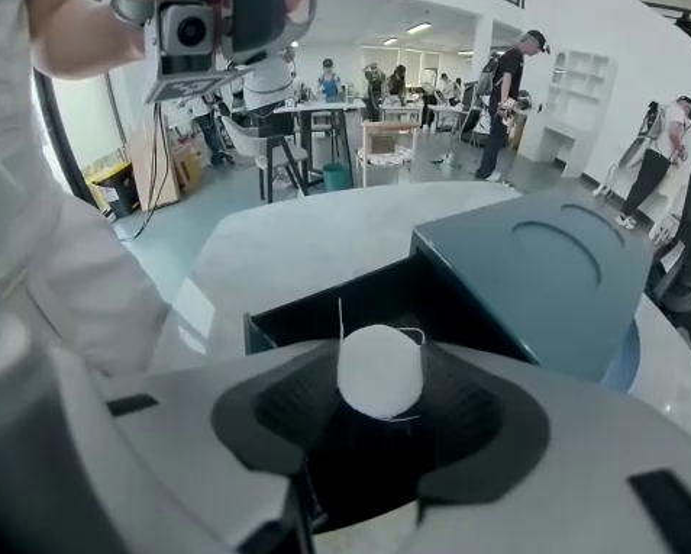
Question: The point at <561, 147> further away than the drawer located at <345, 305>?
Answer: Yes

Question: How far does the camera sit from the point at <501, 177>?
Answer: 204.3 cm

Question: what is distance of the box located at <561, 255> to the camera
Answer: 11.7 cm

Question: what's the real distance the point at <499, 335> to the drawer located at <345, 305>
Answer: 11.1 cm

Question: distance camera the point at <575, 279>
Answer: 10.3 cm

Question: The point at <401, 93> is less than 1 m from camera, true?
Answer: No

